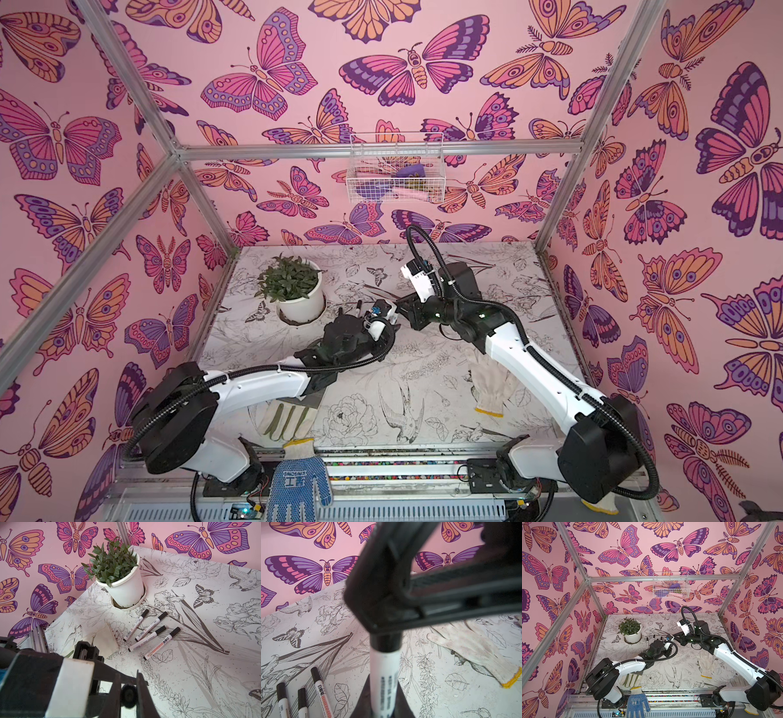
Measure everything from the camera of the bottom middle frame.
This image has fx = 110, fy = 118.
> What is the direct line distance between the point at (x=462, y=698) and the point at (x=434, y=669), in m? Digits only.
0.07
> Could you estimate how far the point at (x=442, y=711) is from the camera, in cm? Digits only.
22
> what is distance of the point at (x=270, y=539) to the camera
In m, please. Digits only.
0.29
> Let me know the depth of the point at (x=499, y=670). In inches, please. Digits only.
11
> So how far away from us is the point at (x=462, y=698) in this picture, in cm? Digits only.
24
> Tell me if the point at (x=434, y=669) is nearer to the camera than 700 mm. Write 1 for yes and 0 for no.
1
